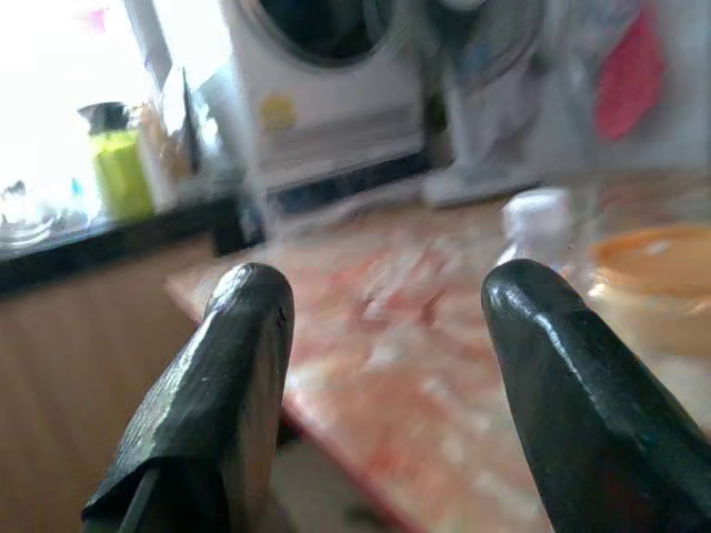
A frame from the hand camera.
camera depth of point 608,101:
96.4 cm
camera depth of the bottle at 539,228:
23.9 cm
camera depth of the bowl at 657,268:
33.4 cm
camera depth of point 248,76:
106.5 cm
